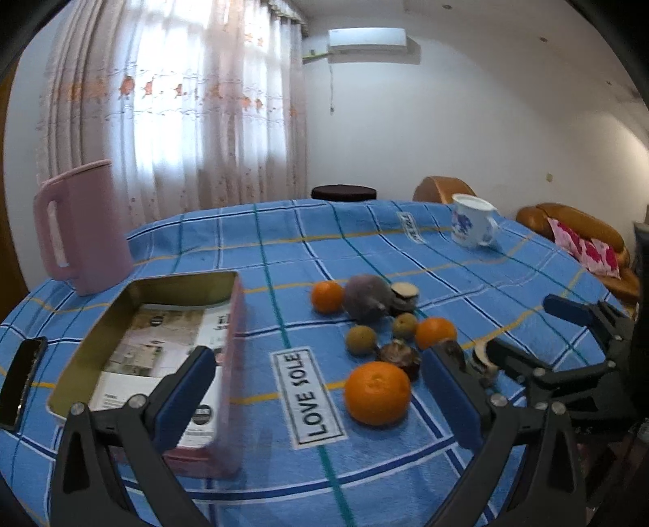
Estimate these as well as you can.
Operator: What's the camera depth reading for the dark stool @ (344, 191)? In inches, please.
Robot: 82.2
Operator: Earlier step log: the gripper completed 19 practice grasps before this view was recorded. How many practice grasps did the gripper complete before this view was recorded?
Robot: 19 practice grasps.
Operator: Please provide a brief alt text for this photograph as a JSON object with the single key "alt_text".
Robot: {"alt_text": "Robotic grippers above a table with assorted fruit, a pitcher, a mug and a box in a bright room"}
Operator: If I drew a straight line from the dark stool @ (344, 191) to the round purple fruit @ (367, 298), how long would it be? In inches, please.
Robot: 79.5
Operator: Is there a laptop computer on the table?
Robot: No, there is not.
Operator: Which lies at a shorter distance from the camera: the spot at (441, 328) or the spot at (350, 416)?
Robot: spot at (350, 416)
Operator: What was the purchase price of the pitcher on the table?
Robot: The photograph cannot show its price.
